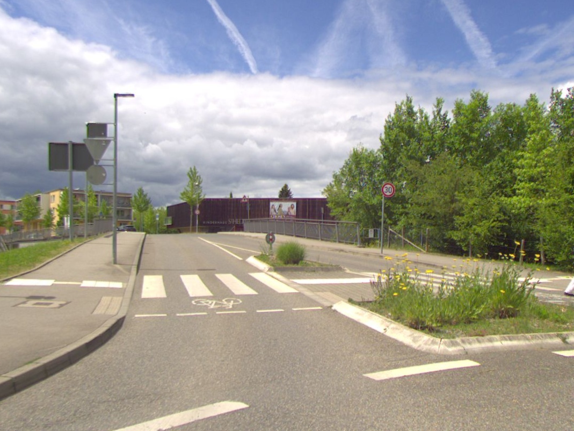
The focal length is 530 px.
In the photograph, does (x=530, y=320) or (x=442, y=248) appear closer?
(x=530, y=320)

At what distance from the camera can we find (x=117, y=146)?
16.4 meters

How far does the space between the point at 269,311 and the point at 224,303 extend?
1.11 metres

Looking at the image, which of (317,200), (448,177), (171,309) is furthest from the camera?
(317,200)

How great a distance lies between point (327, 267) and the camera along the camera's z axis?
54.5 ft

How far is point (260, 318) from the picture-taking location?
28.9 ft

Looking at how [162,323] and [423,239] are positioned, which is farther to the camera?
[423,239]

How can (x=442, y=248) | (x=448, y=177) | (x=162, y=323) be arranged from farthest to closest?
(x=442, y=248) > (x=448, y=177) > (x=162, y=323)

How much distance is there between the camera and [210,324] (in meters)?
8.12

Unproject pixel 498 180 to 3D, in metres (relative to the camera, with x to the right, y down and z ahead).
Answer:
(10.09, -1.57, 25.27)

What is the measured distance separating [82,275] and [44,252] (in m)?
5.08

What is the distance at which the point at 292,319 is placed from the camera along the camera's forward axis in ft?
28.5

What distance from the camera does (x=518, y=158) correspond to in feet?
71.5

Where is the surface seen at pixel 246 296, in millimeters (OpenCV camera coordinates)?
(-846, 1631, 11085)

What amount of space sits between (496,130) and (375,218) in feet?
29.2

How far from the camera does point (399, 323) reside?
805cm

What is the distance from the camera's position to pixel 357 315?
889 cm

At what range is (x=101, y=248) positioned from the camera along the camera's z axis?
2113 cm

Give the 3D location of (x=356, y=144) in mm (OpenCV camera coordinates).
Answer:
(4508, -4376, 34494)

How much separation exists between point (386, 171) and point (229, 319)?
25430 millimetres

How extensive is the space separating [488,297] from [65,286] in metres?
8.64

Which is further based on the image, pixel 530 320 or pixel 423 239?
pixel 423 239

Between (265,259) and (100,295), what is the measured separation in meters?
7.69
